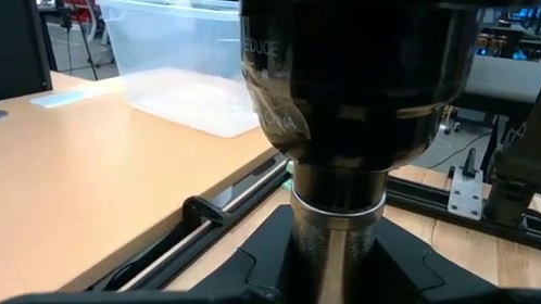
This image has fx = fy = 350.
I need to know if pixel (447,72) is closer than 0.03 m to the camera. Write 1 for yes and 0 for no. 0
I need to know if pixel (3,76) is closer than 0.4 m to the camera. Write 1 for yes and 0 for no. 0
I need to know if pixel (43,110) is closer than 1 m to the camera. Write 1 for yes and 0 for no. 1
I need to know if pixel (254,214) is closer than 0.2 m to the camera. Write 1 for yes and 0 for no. 0
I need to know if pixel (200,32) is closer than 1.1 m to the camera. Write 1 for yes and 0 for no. 1
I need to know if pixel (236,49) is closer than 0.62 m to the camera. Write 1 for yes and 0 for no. 1
